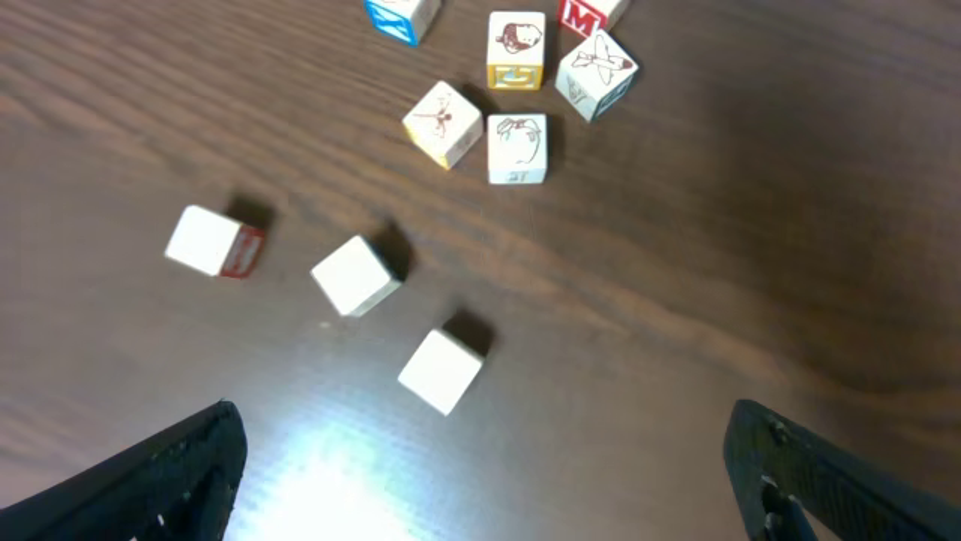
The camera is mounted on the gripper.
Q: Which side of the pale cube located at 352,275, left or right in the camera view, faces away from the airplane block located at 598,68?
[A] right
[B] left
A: B
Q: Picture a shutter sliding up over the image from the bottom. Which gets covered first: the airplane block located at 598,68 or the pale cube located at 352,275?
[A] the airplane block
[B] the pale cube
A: B
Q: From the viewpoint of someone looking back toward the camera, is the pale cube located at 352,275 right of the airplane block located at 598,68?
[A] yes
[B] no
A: A
